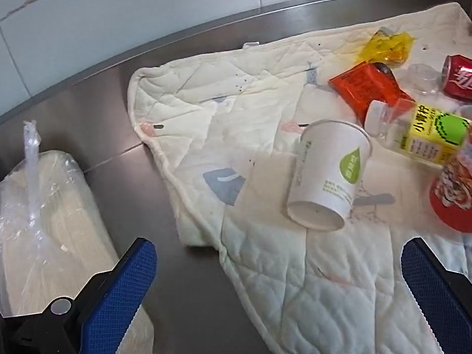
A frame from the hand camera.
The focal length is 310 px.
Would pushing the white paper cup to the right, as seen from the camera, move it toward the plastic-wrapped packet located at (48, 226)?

No.

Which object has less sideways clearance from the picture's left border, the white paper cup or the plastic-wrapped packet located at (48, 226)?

The plastic-wrapped packet.

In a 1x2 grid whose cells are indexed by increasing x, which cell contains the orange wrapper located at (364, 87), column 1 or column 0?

Column 1.

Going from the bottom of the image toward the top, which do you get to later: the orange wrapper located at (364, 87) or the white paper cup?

The orange wrapper.

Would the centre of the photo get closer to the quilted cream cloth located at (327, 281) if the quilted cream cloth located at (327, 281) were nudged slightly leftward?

Yes.

